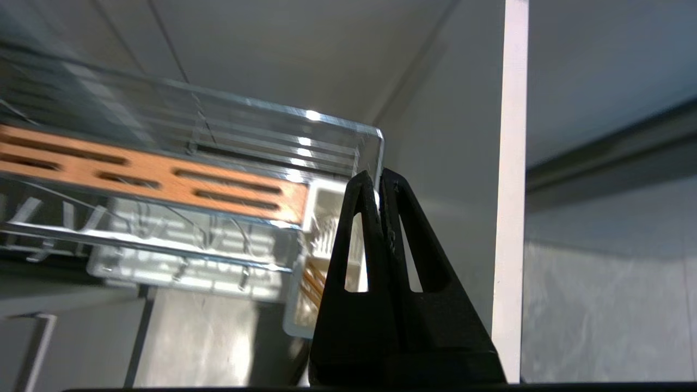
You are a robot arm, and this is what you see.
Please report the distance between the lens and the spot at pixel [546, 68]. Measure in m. Around 0.447 m
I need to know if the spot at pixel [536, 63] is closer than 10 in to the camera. No
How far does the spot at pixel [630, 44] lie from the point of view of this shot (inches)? Around 15.7 in
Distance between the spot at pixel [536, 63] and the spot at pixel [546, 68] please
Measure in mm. Around 17 mm
